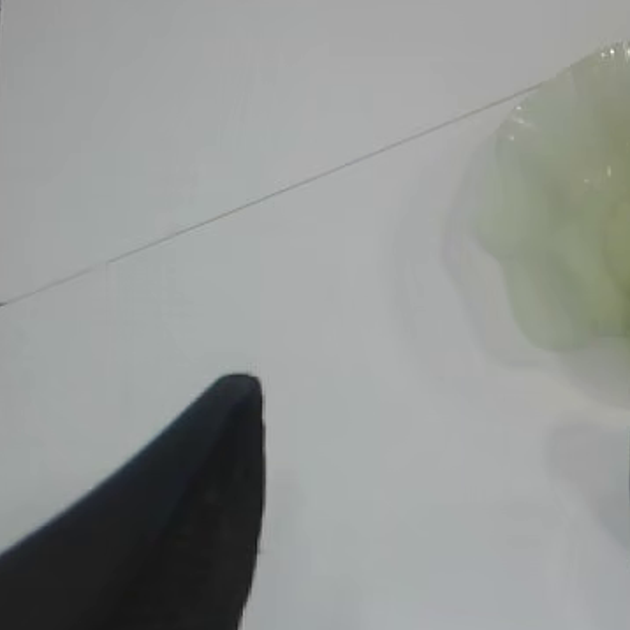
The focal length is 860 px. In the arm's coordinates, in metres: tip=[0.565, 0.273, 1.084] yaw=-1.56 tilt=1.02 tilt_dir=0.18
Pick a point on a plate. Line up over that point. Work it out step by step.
Plate: at (571, 219)
Where the gripper would land: below the image
Gap right in the image ≈ -0.002 m
Gap up in the image ≈ 0.246 m
Image right, in the arm's axes = (cos(yaw), sin(yaw)) = (cos(-1.56), sin(-1.56)) = (0.011, -1.000)
Image up, in the arm's axes = (-sin(yaw), cos(yaw)) = (1.000, 0.011)
Move = gap right × image right + gap up × image up = -0.002 × (0.011, -1.000) + 0.246 × (1.000, 0.011) = (0.246, 0.005) m
Target = tip + move = (0.565, 0.273) + (0.246, 0.005) = (0.811, 0.278) m
Length of the move = √(0.246² + 0.005²) = 0.246 m
Lined up to begin with (within 0.02 m)? 0.246 ≥ 0.02, so no
